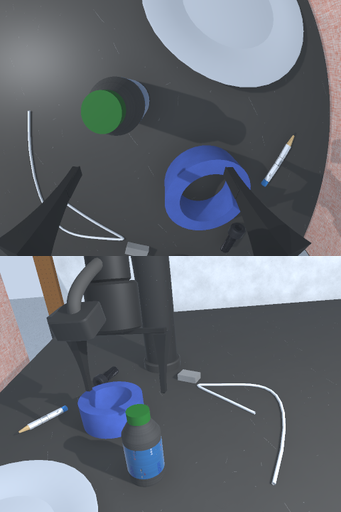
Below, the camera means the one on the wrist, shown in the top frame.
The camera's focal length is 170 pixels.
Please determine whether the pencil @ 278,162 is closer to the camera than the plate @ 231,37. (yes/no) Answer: no
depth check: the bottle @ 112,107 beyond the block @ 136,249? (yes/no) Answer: no
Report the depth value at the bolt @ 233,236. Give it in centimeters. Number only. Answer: 24.4
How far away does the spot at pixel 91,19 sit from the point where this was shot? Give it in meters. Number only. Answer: 0.180
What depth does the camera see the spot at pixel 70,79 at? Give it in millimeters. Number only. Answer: 198
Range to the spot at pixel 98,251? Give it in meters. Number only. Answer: 0.281
